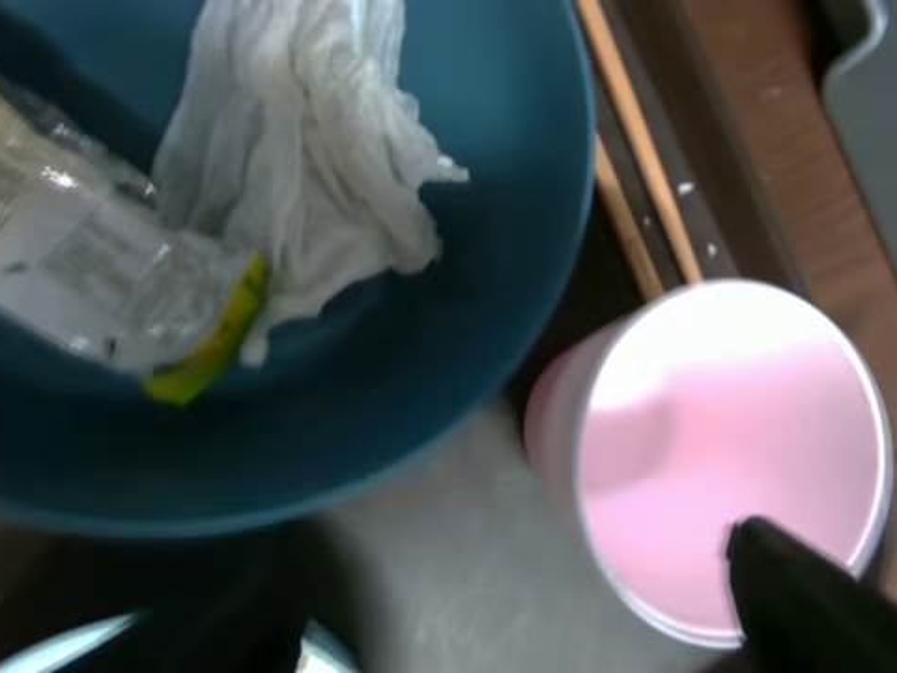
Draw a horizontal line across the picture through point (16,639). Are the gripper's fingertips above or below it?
above
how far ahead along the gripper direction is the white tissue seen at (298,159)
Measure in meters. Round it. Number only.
0.10
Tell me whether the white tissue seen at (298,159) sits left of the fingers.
yes
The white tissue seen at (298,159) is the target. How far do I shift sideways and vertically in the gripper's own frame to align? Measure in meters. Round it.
left 0.06; up 0.04
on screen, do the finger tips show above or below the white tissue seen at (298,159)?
below
